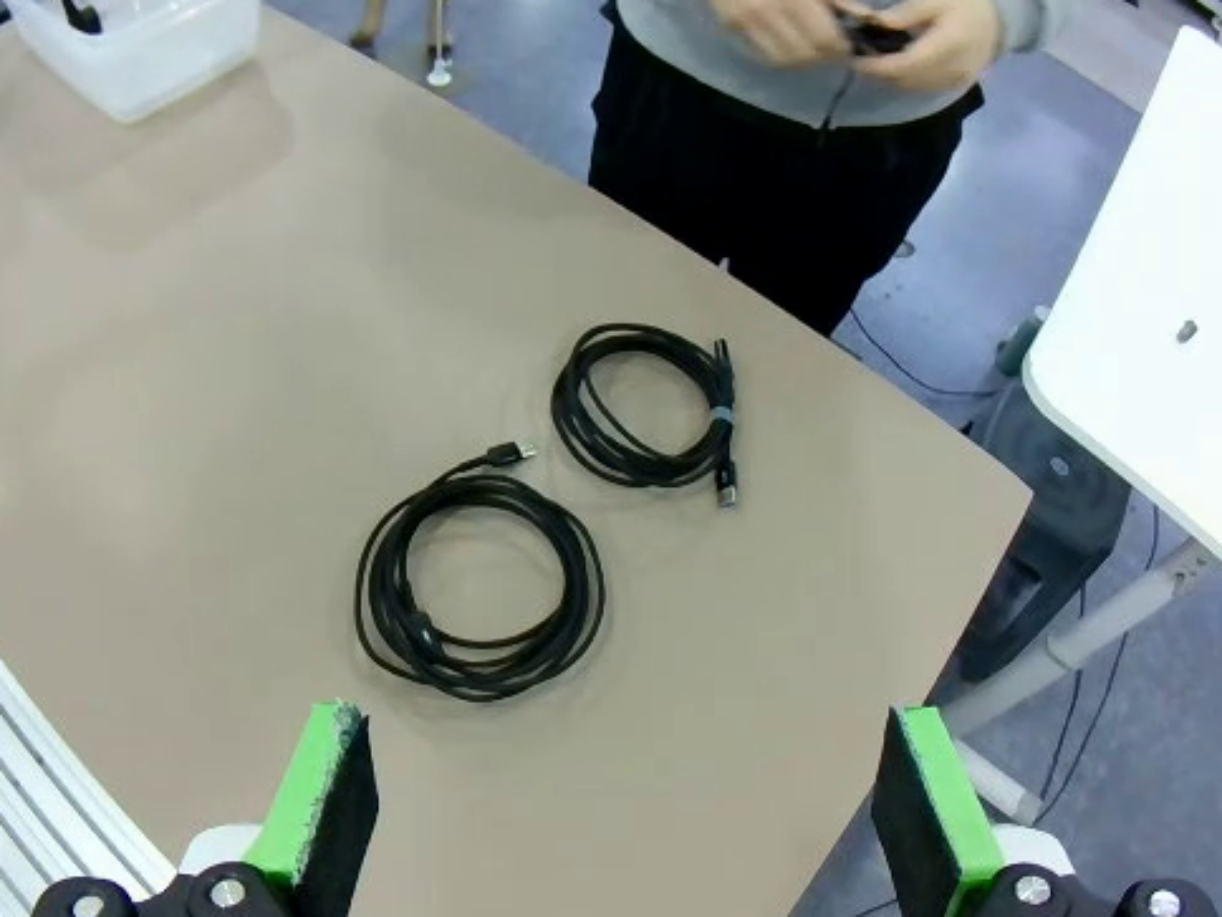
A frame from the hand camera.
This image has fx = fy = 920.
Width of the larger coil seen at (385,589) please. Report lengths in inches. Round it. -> 6 inches.
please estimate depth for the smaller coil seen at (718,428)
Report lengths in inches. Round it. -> 25 inches.
